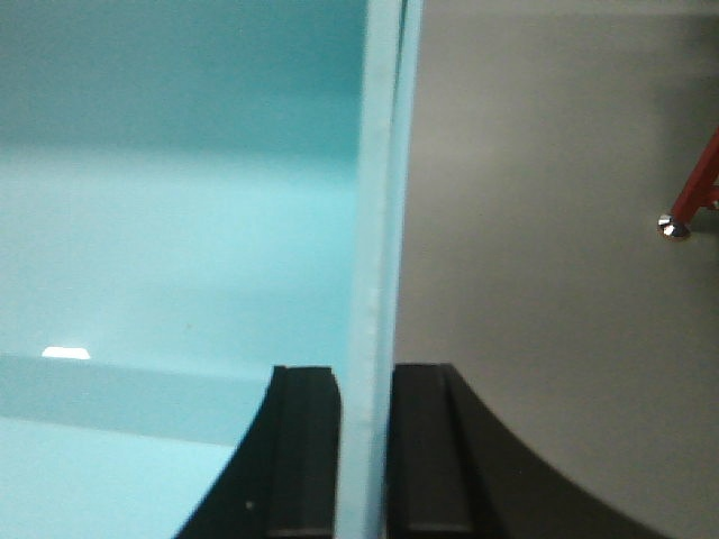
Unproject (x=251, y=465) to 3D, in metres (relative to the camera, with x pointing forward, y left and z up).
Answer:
(0.084, 0.016, -0.032)

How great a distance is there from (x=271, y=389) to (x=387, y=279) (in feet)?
0.103

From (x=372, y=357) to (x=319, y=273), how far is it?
16.0cm

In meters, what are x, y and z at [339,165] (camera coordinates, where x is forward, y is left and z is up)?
(0.250, 0.009, 0.038)

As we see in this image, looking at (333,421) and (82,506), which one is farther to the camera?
(82,506)

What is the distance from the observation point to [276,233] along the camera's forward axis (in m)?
0.248

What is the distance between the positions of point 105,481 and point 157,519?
28 mm

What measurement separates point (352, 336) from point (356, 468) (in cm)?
2.4

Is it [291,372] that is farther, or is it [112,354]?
[112,354]

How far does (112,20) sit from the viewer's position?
21.0cm

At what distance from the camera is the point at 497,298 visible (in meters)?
1.429

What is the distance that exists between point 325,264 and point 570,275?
1.326 metres

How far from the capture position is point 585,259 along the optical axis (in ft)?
4.831

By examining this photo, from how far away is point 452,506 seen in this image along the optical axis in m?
0.071

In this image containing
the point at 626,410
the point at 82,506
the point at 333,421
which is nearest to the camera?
the point at 333,421

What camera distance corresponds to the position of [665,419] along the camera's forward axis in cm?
123.0

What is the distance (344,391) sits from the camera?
0.331 feet

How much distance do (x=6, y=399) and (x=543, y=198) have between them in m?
1.518

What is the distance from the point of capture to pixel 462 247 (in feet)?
4.842

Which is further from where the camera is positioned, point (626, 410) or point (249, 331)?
point (626, 410)

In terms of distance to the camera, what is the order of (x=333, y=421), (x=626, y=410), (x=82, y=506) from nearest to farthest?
(x=333, y=421) → (x=82, y=506) → (x=626, y=410)

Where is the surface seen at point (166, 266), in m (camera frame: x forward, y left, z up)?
(0.238, 0.082, -0.007)

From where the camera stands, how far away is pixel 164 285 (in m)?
0.239
